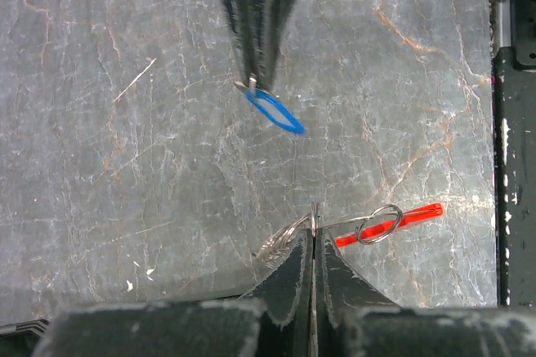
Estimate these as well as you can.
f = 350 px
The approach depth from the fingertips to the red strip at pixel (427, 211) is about 114 millimetres.
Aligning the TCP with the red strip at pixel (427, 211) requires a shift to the right.
